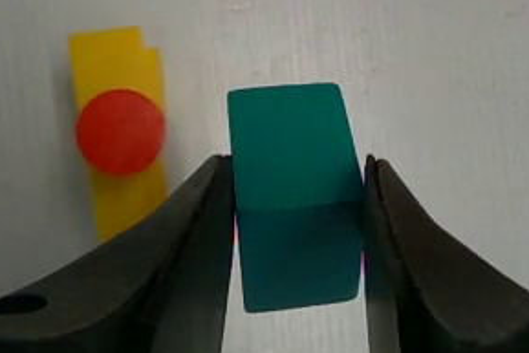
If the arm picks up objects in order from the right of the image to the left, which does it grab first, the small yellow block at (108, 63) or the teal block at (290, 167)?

the teal block

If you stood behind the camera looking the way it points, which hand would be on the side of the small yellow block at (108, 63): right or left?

left

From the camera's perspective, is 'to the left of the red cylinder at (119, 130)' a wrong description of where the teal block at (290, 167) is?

yes

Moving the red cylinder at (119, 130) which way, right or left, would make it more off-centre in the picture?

left

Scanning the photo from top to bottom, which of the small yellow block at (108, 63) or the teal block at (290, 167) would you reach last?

the teal block

